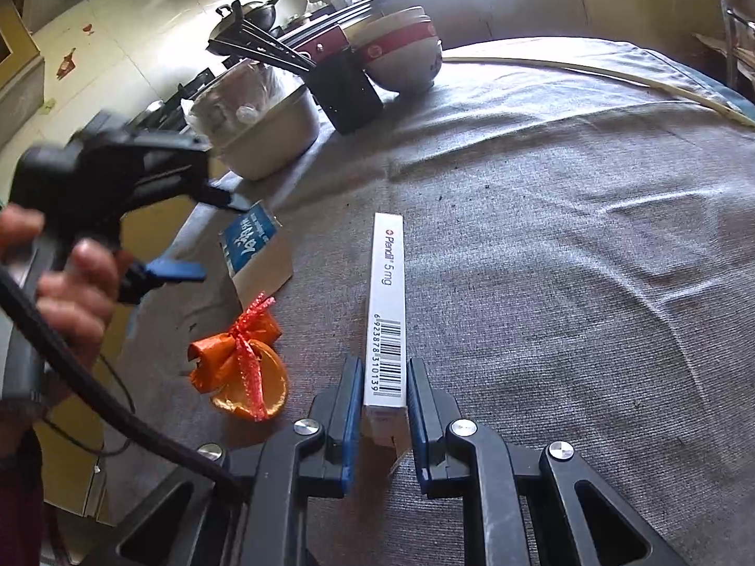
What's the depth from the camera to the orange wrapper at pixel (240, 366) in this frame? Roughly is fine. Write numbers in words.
Seventeen centimetres.
